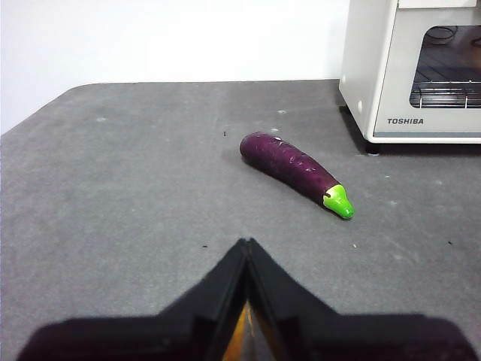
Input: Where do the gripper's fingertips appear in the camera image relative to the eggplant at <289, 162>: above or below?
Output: below
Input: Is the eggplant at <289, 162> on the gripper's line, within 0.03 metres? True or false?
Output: false
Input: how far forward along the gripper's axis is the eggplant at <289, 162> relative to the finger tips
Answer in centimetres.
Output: 24.5 centimetres
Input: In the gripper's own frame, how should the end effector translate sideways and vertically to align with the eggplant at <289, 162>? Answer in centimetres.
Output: 4.6 centimetres right, 3.9 centimetres down
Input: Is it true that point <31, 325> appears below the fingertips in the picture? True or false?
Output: true
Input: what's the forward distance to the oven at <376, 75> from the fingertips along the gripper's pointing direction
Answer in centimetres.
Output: 29.7 centimetres
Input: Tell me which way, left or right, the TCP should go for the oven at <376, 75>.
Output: right
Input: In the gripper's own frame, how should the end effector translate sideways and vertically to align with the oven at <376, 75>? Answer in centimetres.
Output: 14.5 centimetres right, 4.7 centimetres up
